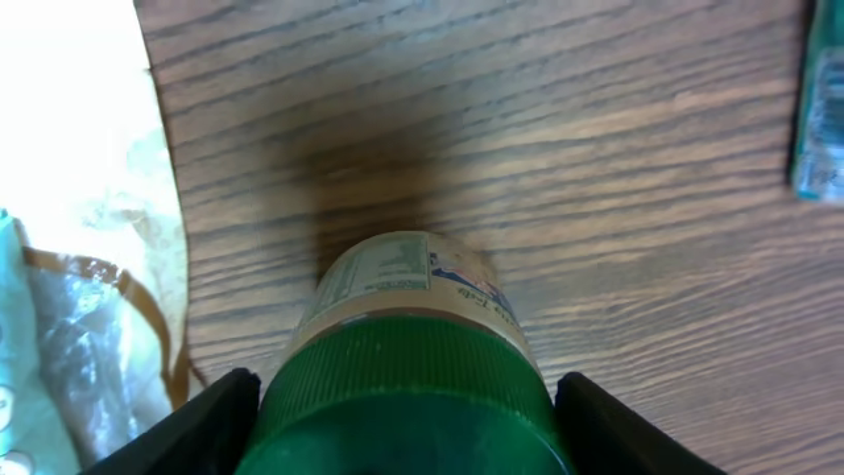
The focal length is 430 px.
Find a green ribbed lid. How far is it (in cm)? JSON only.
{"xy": [409, 395], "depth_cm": 7.0}
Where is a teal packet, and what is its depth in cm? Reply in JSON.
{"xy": [819, 147], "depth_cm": 13.8}
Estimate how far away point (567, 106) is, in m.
0.139
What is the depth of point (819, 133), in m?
0.138
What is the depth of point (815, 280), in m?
0.167
